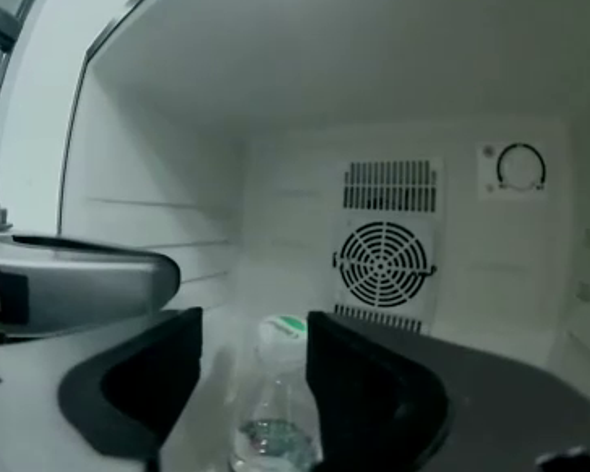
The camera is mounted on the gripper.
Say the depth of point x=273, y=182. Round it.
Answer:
11 in
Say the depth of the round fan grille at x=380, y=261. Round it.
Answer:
9 in
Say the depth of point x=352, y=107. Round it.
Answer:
7 in
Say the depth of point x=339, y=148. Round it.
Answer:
10 in
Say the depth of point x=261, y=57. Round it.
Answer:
5 in
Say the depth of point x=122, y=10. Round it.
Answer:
3 in
